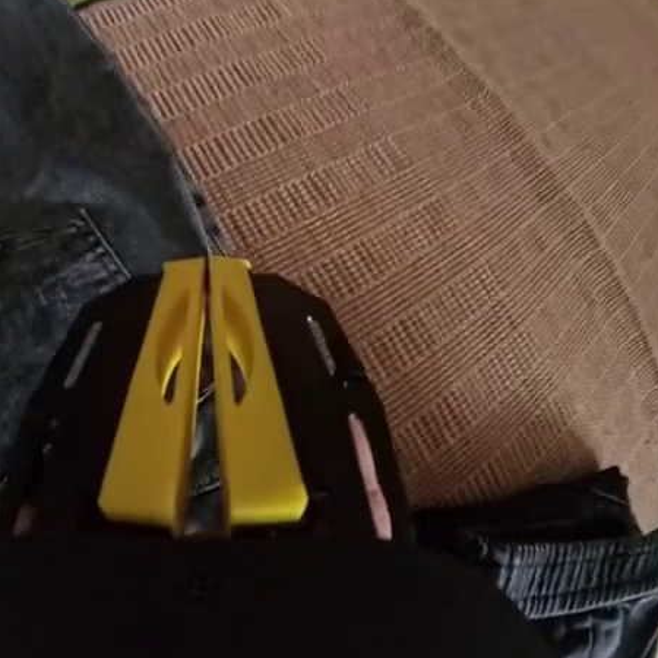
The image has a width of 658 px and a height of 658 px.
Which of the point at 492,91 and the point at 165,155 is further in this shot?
the point at 492,91

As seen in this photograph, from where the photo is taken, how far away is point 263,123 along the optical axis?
0.314m

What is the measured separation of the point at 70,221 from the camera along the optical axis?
0.243m

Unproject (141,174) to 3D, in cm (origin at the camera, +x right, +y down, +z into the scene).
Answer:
(-13.0, -10.9, 25.8)

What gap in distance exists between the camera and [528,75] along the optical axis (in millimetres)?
427

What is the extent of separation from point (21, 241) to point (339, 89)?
303 millimetres

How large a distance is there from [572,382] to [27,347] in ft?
1.410

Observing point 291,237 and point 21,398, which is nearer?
point 21,398

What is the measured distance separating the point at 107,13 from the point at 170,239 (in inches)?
10.83

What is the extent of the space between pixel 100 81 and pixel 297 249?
0.725 ft

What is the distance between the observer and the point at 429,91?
372 mm

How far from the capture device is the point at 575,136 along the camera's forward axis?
425 mm

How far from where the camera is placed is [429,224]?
33.8 centimetres

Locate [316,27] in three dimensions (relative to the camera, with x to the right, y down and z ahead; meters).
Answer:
(0.004, -0.302, 0.354)

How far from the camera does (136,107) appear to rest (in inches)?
10.71

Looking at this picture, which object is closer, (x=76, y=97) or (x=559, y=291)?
(x=76, y=97)

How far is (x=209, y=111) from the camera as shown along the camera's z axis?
303 mm

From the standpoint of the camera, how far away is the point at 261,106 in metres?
0.317

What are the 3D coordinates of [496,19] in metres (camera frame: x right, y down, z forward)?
(0.249, -0.384, 0.441)

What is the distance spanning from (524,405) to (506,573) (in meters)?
0.150

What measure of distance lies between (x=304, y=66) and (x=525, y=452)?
385 mm
